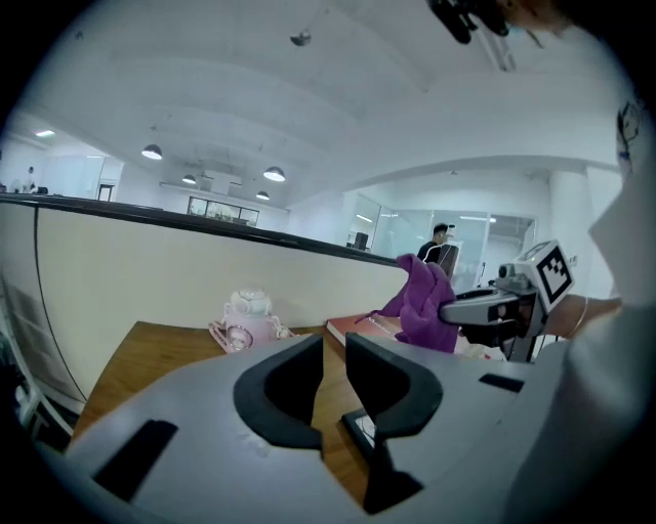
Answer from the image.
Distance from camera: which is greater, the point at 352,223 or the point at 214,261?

The point at 352,223, by depth.

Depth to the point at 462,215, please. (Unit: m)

2.9m from the camera.

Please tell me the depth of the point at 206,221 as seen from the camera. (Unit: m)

It's 0.3m away.

